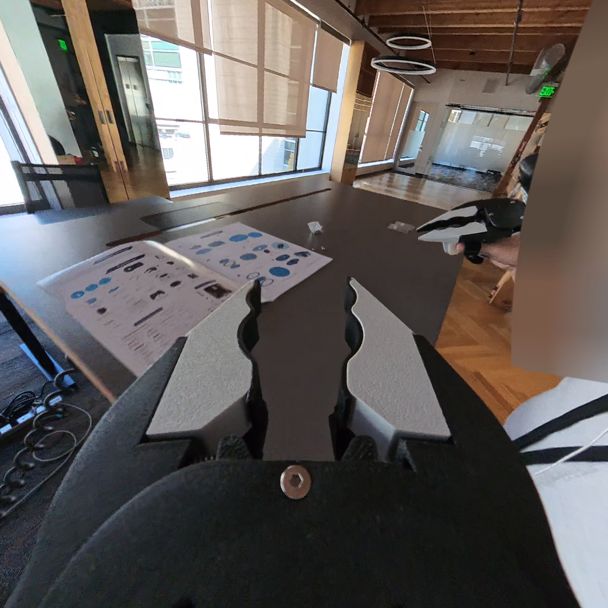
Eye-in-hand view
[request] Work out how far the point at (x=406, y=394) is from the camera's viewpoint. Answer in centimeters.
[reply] about 7 cm
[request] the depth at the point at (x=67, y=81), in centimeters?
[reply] about 206 cm
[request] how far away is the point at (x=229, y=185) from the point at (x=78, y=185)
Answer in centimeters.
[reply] about 287 cm
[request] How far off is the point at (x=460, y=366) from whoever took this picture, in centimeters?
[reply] about 197 cm
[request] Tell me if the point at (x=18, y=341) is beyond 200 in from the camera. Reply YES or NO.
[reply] NO
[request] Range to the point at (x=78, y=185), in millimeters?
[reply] about 1757 mm
